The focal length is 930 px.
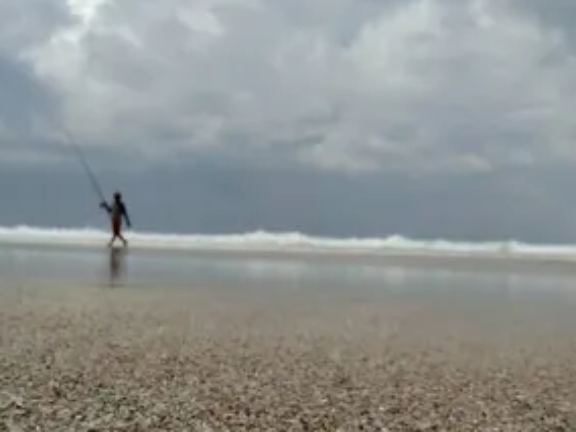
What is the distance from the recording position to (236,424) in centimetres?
705

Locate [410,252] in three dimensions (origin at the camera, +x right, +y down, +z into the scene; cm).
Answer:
(698, 209, 5242)

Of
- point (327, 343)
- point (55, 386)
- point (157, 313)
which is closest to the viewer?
point (55, 386)

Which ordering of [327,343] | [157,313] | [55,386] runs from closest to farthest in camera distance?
[55,386] < [327,343] < [157,313]

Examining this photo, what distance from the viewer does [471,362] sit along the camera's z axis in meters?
10.5

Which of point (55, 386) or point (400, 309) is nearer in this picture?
point (55, 386)

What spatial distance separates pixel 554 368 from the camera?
33.4 ft

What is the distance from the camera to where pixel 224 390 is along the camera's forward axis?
850 centimetres

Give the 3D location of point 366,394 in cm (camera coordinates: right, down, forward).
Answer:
(71, 163, 842)

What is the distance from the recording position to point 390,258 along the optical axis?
44.0m

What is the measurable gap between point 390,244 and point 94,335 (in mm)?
50504

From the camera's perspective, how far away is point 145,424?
7.02m

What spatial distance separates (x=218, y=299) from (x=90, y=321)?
4.87 m

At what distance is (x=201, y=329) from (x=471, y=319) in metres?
4.92

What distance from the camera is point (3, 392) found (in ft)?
26.8

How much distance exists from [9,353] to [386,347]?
446 cm

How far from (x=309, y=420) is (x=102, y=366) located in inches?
128

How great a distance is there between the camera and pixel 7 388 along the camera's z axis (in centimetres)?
836

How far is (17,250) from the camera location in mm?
42614

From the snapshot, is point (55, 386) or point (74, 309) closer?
point (55, 386)

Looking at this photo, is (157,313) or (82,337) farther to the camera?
(157,313)

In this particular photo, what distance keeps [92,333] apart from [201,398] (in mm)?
4709

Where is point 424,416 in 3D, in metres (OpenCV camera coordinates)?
(1.12, 1.64, 7.48)
